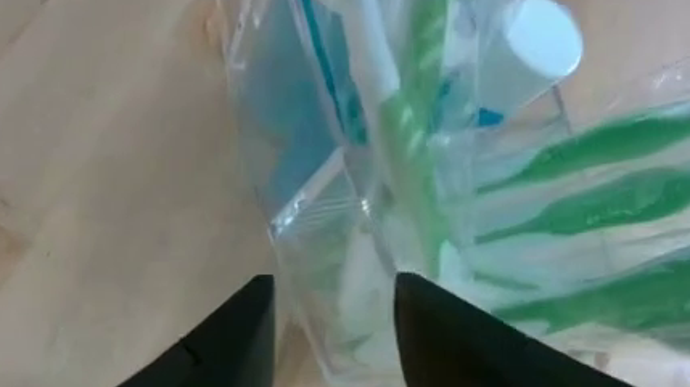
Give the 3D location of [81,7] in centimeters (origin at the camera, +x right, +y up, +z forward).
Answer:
(-9.9, 7.0, 19.1)

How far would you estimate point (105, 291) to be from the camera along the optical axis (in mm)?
163

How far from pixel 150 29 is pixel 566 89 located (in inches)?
7.69

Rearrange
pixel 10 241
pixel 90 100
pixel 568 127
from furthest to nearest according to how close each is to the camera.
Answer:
pixel 568 127 → pixel 90 100 → pixel 10 241

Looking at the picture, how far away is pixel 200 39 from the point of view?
8.06 inches

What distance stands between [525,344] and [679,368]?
0.651 ft

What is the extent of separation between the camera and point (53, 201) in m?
0.166

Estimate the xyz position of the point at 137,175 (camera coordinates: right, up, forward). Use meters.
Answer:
(-0.073, 0.006, 0.179)

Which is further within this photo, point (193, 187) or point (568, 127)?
point (568, 127)

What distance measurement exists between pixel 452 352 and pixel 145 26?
17.2cm

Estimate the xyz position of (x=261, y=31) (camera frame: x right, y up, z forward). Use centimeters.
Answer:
(-3.4, 6.5, 21.1)

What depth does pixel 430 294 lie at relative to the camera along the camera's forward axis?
9.9 centimetres

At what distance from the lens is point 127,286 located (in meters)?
0.166

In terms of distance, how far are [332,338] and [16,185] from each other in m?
0.117

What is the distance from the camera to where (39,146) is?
0.170 metres

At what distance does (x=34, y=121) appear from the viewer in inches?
6.76

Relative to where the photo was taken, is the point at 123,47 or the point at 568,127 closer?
the point at 123,47

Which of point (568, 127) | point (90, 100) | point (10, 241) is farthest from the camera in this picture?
point (568, 127)

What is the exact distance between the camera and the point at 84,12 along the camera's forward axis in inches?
7.50

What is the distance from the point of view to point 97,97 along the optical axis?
182mm

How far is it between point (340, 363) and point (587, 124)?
6.70 inches
